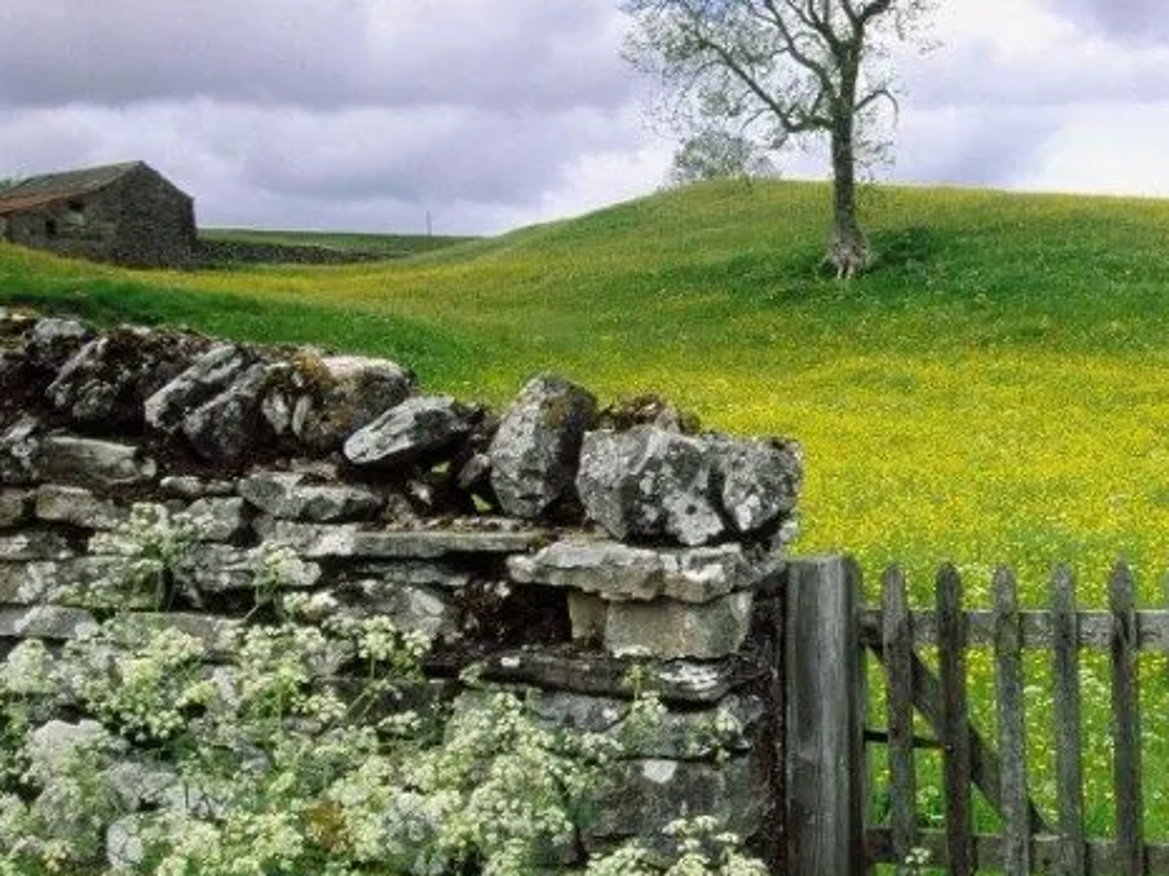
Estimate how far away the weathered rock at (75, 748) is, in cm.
530.1
